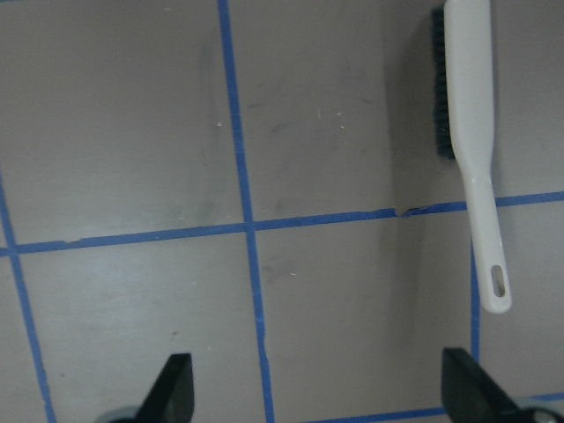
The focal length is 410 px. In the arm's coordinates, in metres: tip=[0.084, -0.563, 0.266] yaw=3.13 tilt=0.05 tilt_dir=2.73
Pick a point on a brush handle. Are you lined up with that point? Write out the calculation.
Brush handle: pixel (488, 255)
Where the gripper would land: (286, 237)
Gap right in the picture ~ 0.173 m
Gap up in the picture ~ -0.007 m
Picture right, in the arm's axes = (cos(yaw), sin(yaw)) = (cos(3.13), sin(3.13)) = (-1.000, 0.012)
Picture up, in the arm's axes = (-sin(yaw), cos(yaw)) = (-0.012, -1.000)
Move = gap right * picture right + gap up * picture up = 0.173 * (-1.000, 0.012) + (-0.007) * (-0.012, -1.000) = (-0.173, 0.009) m
New position = tip + move = (0.084, -0.563) + (-0.173, 0.009) = (-0.089, -0.554) m
Length of the move = sqrt((-0.173)**2 + 0.009**2) = 0.173 m
Lined up (within 0.02 m)? 0.173 >= 0.02, so no
